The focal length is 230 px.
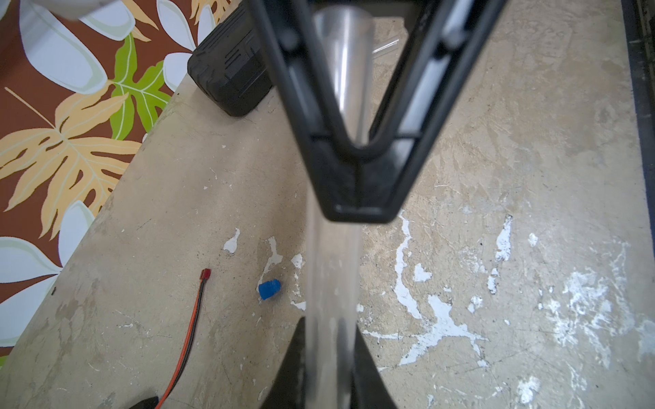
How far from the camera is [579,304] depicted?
17.2 cm

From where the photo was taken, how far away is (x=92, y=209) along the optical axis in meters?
0.429

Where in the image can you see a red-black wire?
[193,326]

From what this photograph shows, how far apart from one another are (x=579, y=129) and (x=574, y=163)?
0.118ft

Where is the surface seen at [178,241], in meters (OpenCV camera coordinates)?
(-0.211, 0.054, 0.328)

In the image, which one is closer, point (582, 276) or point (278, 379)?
point (278, 379)

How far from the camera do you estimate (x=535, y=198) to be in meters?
0.208

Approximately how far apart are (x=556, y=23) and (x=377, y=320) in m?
0.376

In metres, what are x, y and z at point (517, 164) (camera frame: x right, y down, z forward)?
(0.186, -0.034, 0.224)

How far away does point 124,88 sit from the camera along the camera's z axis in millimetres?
443

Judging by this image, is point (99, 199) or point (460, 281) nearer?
point (460, 281)

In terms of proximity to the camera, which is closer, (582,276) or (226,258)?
(582,276)

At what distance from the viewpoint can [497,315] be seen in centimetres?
18.5

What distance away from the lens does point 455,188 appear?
0.766 feet

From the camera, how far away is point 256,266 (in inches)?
10.70

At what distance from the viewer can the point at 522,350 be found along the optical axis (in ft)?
0.567

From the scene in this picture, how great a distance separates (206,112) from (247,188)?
211mm

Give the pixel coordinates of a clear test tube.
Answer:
(331,270)

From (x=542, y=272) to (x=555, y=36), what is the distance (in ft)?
0.847
